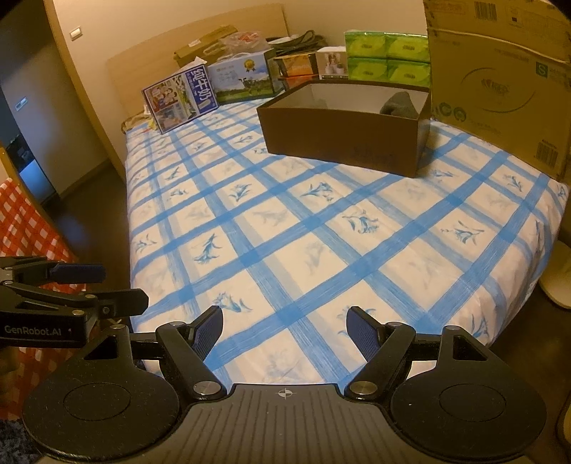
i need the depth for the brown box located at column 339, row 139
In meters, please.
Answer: 0.475
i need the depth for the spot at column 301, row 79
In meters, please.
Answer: 0.868
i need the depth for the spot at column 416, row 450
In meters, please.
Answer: 0.035
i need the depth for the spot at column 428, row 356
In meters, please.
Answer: 0.081
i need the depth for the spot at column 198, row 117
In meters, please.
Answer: 1.000
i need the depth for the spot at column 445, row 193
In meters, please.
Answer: 0.399
